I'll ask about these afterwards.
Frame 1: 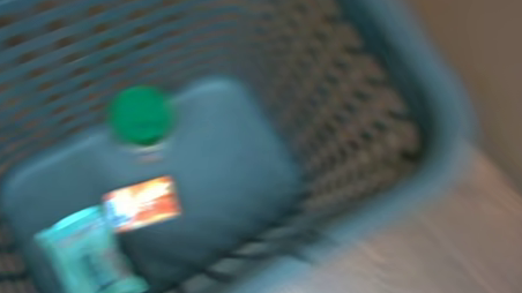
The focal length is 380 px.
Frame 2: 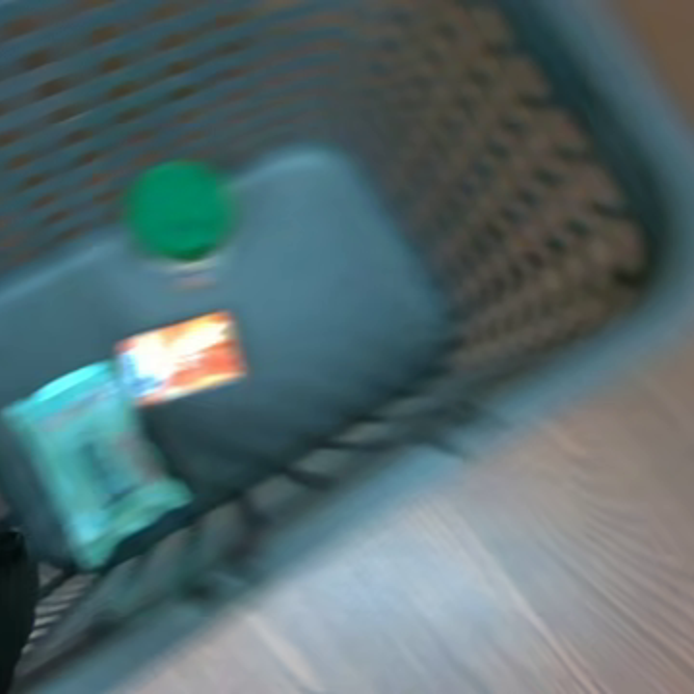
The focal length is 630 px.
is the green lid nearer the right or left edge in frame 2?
Left

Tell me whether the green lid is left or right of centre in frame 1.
Left

